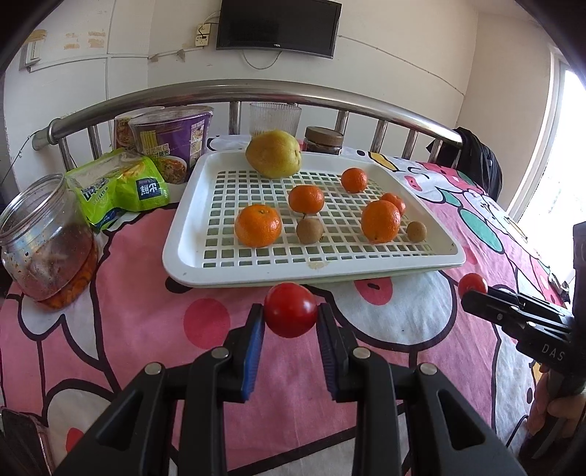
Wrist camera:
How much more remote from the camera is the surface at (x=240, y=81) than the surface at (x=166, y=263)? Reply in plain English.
Around 261 mm deeper.
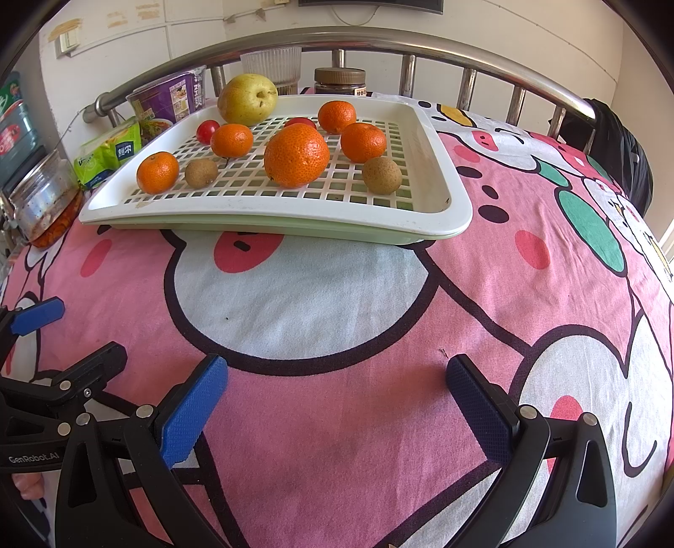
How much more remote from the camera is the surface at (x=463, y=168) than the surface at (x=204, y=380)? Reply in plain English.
Around 139 mm deeper.
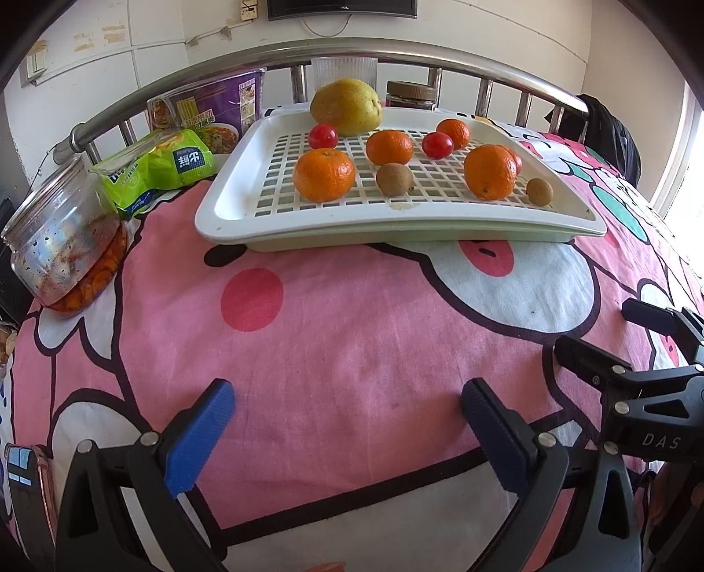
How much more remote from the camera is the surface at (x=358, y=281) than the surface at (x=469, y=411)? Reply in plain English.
Around 51 mm deeper.
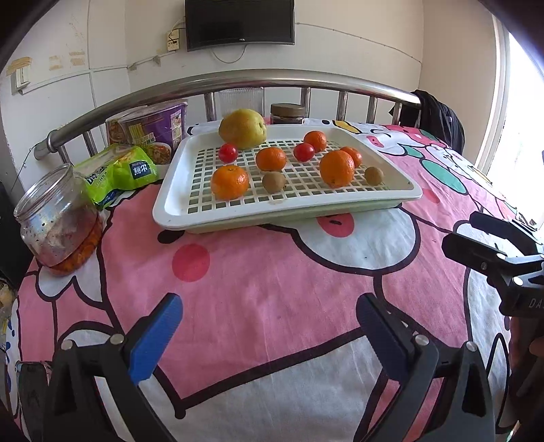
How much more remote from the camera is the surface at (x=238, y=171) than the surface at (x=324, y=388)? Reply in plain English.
Around 105 mm deeper.
